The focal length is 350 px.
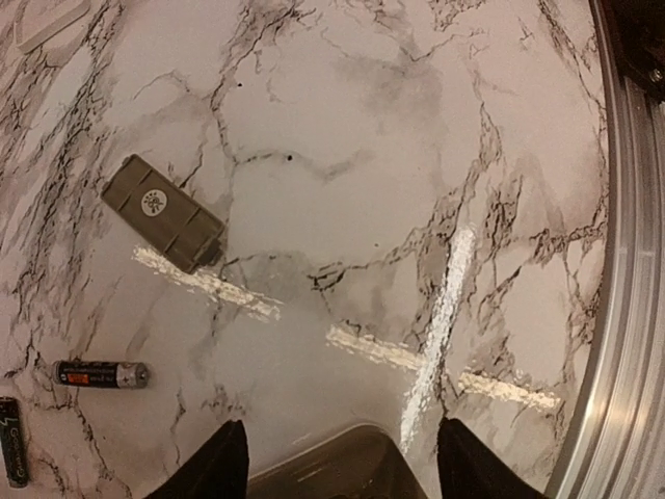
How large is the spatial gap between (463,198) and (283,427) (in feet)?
0.379

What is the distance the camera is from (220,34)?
0.479 feet

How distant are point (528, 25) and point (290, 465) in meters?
0.274

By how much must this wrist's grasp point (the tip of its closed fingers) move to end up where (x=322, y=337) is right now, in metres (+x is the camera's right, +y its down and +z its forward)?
(-0.007, -0.024, 0.031)

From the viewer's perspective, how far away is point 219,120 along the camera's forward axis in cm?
13.6

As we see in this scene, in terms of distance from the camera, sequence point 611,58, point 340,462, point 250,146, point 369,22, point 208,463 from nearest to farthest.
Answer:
point 208,463
point 340,462
point 250,146
point 369,22
point 611,58

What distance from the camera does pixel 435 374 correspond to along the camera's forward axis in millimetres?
125

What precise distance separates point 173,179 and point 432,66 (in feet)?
0.436

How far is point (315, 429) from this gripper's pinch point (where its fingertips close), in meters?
0.027

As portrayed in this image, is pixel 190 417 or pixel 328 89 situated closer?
pixel 190 417

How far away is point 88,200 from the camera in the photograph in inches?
4.88

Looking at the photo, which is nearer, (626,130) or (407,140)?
(407,140)

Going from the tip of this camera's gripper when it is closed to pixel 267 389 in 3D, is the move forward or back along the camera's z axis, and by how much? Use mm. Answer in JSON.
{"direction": "forward", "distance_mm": 25}

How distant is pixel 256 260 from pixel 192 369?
0.155 ft

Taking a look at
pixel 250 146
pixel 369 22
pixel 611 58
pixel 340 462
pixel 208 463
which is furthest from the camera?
pixel 611 58

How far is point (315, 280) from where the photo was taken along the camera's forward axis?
0.419ft

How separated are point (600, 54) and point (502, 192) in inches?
6.78

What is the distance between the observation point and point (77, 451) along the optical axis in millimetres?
103

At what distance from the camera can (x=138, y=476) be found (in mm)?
105

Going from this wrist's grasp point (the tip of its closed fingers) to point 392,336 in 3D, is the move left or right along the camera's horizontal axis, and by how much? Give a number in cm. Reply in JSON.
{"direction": "right", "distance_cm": 1.8}

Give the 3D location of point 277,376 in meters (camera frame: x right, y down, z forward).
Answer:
(-0.022, 0.043, 0.119)

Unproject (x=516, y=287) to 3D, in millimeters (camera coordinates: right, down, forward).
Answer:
(75, 13, 135)

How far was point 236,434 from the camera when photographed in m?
0.088

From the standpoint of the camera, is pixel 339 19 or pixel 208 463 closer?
pixel 208 463

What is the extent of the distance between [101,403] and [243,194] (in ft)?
0.336

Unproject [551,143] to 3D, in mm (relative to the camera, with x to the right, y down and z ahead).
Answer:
(110, -58, 153)

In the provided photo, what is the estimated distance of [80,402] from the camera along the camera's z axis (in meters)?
0.108
